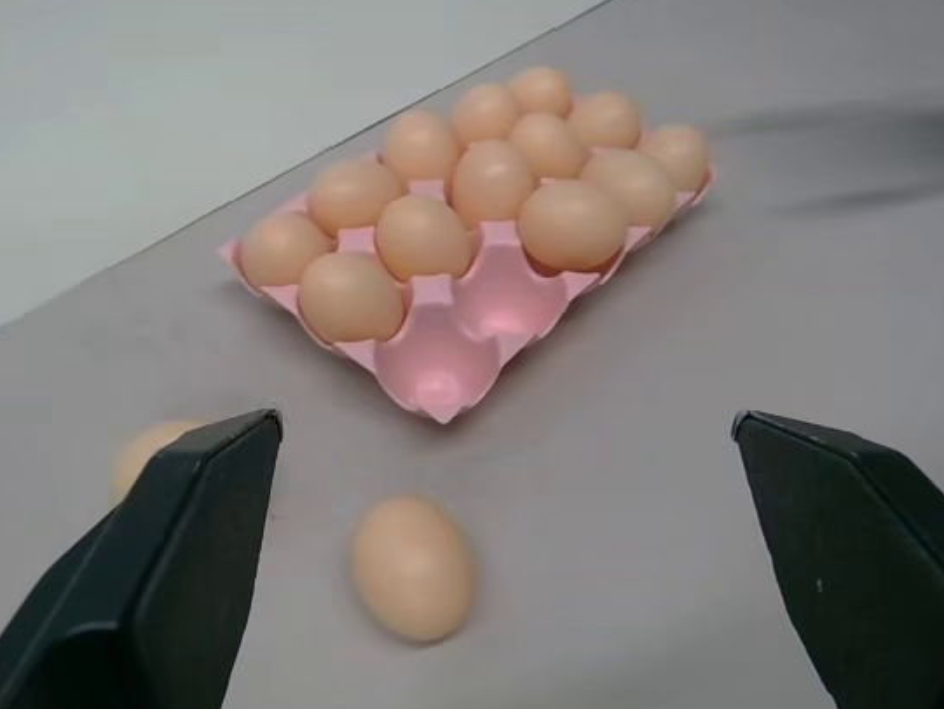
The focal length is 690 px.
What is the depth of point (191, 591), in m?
0.068
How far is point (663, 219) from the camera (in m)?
0.315
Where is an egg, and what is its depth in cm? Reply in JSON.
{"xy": [414, 571], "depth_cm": 20.1}
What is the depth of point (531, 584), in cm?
23.1
